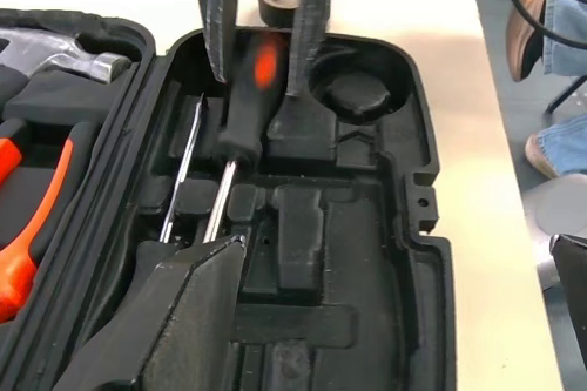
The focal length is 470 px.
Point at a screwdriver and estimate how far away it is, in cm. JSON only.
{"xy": [260, 80], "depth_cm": 24.5}
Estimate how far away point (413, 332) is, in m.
0.185
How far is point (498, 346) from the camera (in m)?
0.202
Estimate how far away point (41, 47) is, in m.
0.253
